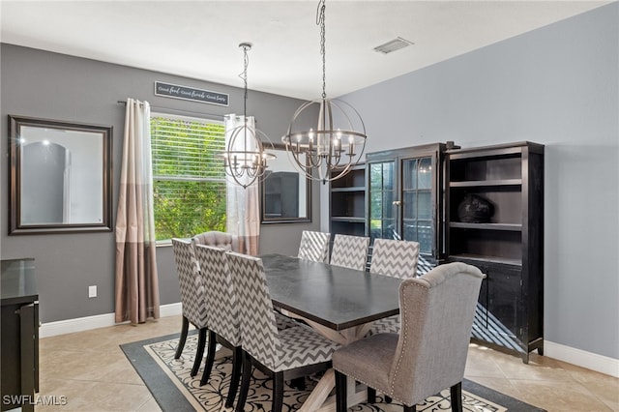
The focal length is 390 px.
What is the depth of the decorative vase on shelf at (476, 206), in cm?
373.0
